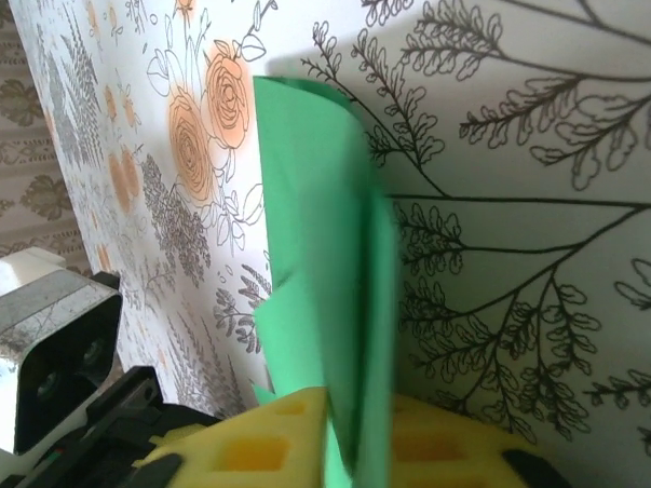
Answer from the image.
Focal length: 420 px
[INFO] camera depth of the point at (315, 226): 3.7 inches
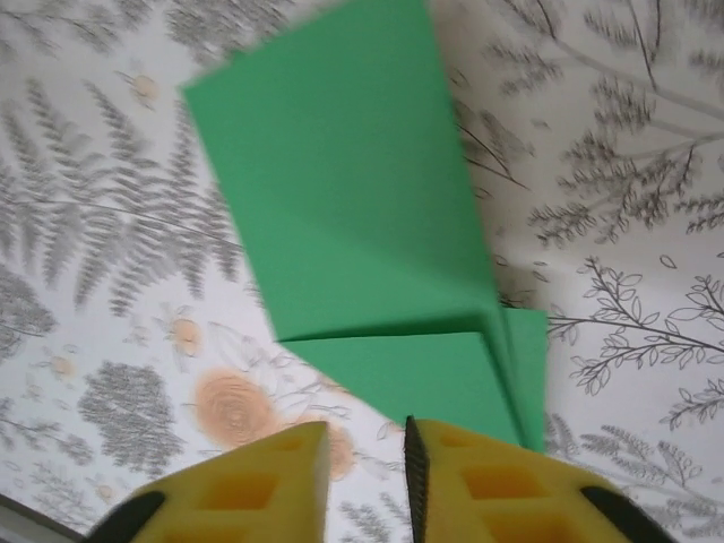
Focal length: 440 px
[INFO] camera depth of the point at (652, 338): 5.6 inches
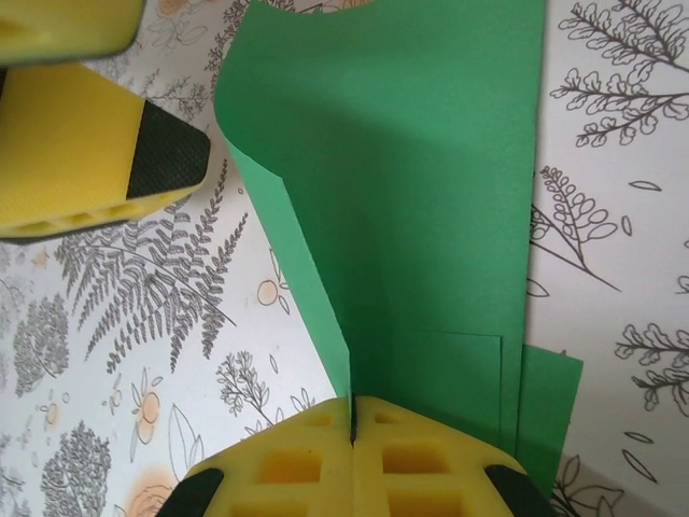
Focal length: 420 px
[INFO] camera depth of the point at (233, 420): 4.9 inches
